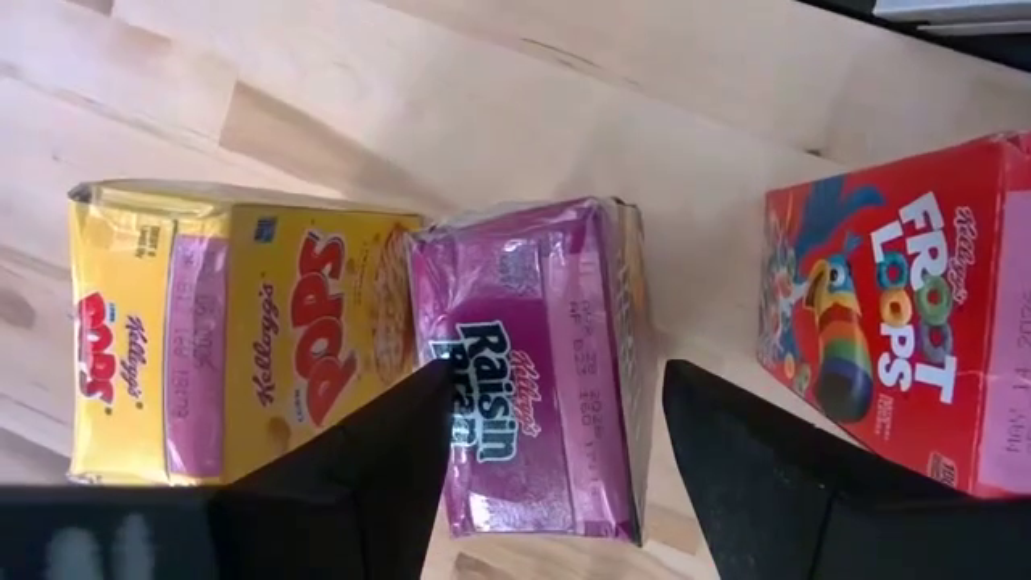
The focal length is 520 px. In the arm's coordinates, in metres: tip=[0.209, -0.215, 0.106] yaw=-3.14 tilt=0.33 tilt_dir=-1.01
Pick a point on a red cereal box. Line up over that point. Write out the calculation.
Red cereal box: at (896, 305)
Spot straight below the gripper: (567, 385)
Error right in the picture ≈ 0.075 m
Error up in the picture ≈ 0.015 m
Picture right, in the arm's axes = (cos(yaw), sin(yaw)) = (cos(-3.14), sin(-3.14)) = (-1.000, -0.002)
Picture up, in the arm's axes = (-sin(yaw), cos(yaw)) = (0.002, -1.000)
Move = error right × picture right + error up × picture up = 0.075 × (-1.000, -0.002) + 0.015 × (0.002, -1.000) = (-0.075, -0.015) m
New position = tip + move = (0.209, -0.215) + (-0.075, -0.015) = (0.134, -0.230) m
Distance to move = √((-0.075)² + (-0.015)²) = 0.076 m
Already lined up (within 0.02 m)? 0.076 ≥ 0.02, so no
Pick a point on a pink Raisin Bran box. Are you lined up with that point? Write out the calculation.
Pink Raisin Bran box: at (527, 274)
Spot straight below the gripper: (567, 385)
Error right in the picture ≈ -0.008 m
Error up in the picture ≈ 0.023 m
Picture right, in the arm's axes = (cos(yaw), sin(yaw)) = (cos(-3.14), sin(-3.14)) = (-1.000, -0.002)
Picture up, in the arm's axes = (-sin(yaw), cos(yaw)) = (0.002, -1.000)
Move = error right × picture right + error up × picture up = -0.008 × (-1.000, -0.002) + 0.023 × (0.002, -1.000) = (0.008, -0.023) m
New position = tip + move = (0.209, -0.215) + (0.008, -0.023) = (0.217, -0.238) m
Distance to move = √(0.008² + (-0.023)²) = 0.024 m
Lined up (within 0.02 m)? 0.024 ≥ 0.02, so no
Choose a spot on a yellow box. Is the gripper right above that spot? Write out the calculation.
Yellow box: at (245, 311)
Spot straight below the gripper: (567, 385)
Error right in the picture ≈ -0.077 m
Error up in the picture ≈ 0.013 m
Picture right, in the arm's axes = (cos(yaw), sin(yaw)) = (cos(-3.14), sin(-3.14)) = (-1.000, -0.002)
Picture up, in the arm's axes = (-sin(yaw), cos(yaw)) = (0.002, -1.000)
Move = error right × picture right + error up × picture up = -0.077 × (-1.000, -0.002) + 0.013 × (0.002, -1.000) = (0.077, -0.013) m
New position = tip + move = (0.209, -0.215) + (0.077, -0.013) = (0.286, -0.228) m
Distance to move = √(0.077² + (-0.013)²) = 0.078 m
Lined up (within 0.02 m)? 0.078 ≥ 0.02, so no
